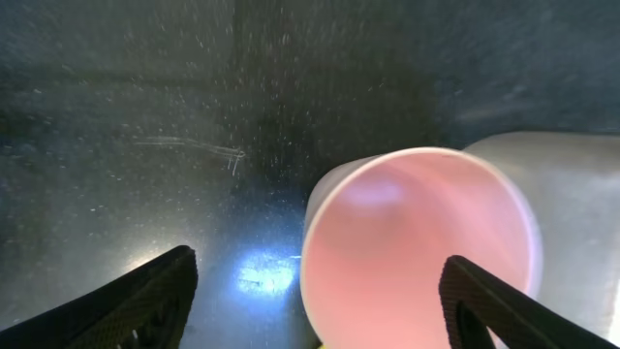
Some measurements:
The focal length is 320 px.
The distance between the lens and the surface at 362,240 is 15.9 cm.
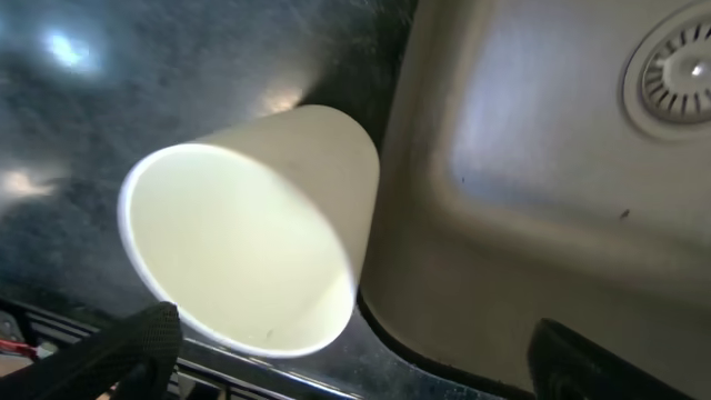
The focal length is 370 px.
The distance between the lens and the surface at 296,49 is 17.0 cm.
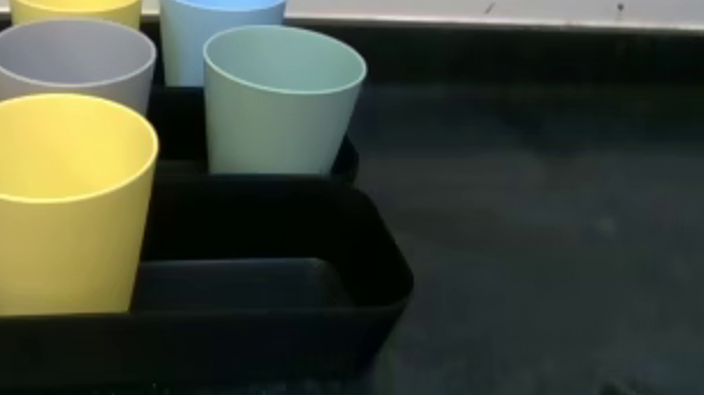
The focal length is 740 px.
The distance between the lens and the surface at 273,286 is 33.6 cm.
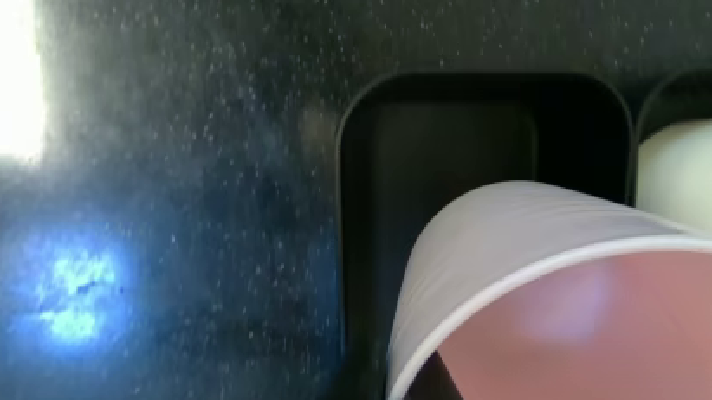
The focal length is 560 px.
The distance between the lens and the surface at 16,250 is 17.7 cm.
